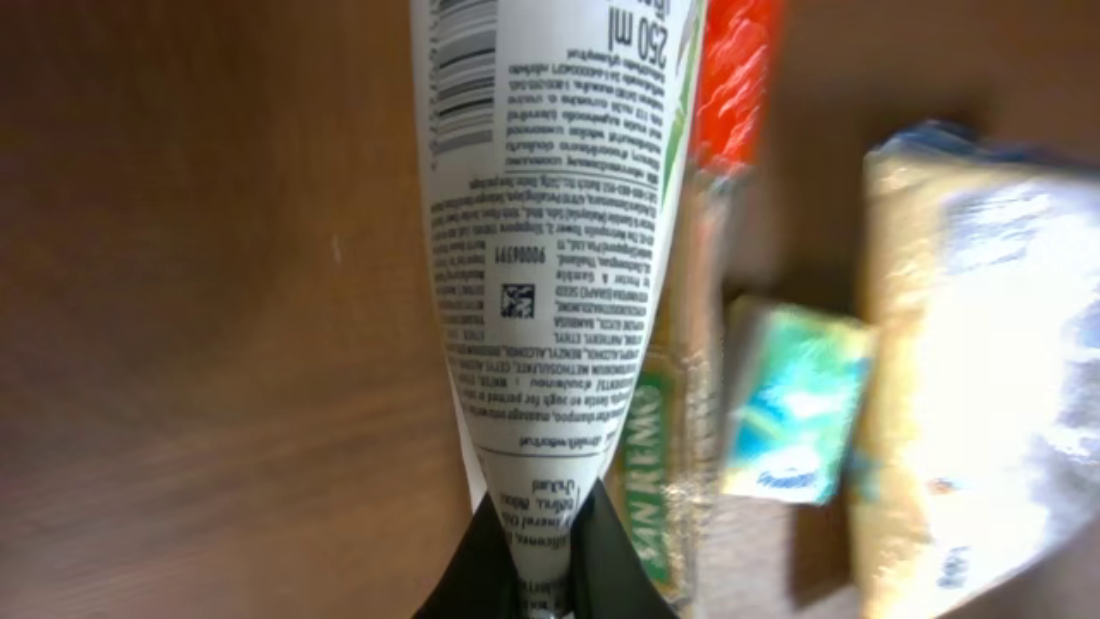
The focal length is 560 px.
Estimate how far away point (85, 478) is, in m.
0.166
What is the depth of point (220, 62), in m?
0.162
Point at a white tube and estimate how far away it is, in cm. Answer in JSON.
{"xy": [556, 79], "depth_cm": 6.7}
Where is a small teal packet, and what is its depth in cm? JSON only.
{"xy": [800, 361], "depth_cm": 20.7}
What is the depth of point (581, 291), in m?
0.069
